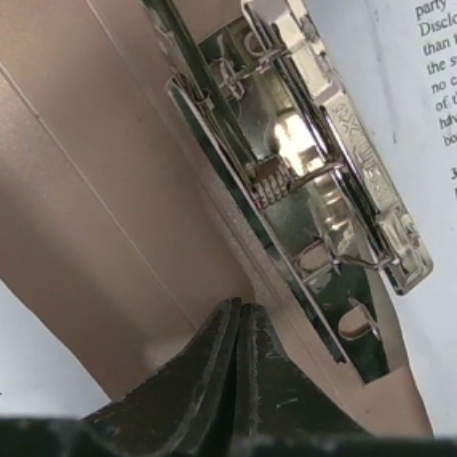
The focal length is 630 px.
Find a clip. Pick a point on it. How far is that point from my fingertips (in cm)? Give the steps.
Where the fingertips would meet: at (241, 318), depth: about 14.9 cm
Clip: at (262, 99), depth: about 13.0 cm
Ahead = object depth - fingertip depth = 13.0 - 14.9 = -1.9 cm
Right of the fingertips: about 0.5 cm
Down from the fingertips: about -4.8 cm
Total distance = sqrt(ahead^2 + right^2 + down^2) = sqrt((-1.9)^2 + 0.5^2 + (-4.8)^2) = 5.2 cm
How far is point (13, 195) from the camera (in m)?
0.128
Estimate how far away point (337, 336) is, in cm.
15.9
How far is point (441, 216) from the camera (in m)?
0.157
